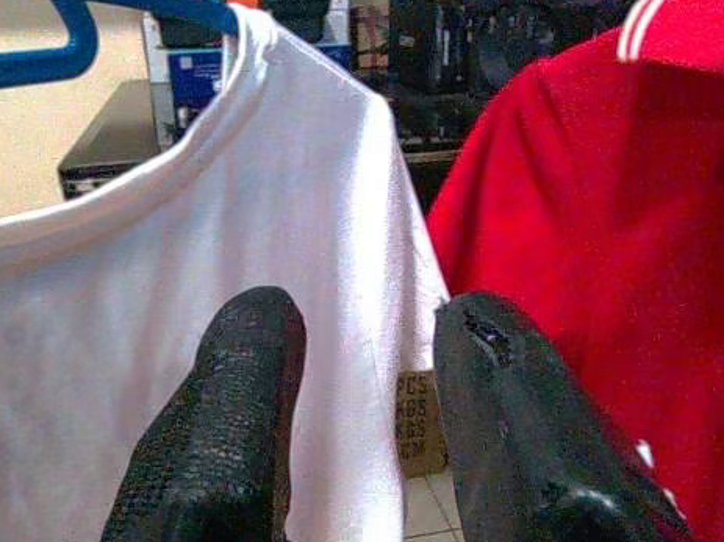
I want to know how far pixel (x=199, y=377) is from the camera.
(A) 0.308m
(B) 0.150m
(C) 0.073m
C
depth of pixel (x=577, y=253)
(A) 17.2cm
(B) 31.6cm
B
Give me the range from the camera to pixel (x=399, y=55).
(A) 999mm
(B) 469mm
A
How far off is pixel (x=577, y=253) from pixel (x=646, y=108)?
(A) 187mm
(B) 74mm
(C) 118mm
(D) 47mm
B
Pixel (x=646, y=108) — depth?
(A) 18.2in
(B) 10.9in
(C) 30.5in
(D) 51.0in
B
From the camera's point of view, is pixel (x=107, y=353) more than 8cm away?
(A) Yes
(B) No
A
